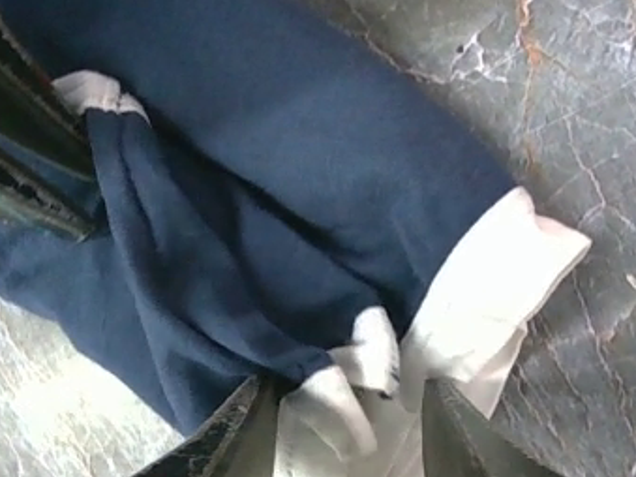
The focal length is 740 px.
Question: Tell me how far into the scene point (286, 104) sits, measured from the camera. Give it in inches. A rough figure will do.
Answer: 5 inches.

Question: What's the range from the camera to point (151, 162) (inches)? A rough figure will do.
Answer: 6 inches.

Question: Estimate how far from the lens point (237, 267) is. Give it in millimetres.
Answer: 145 millimetres.

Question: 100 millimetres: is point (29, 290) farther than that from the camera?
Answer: Yes.

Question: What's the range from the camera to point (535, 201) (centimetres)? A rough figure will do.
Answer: 13 centimetres.

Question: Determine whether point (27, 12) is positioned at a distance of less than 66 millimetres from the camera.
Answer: No.

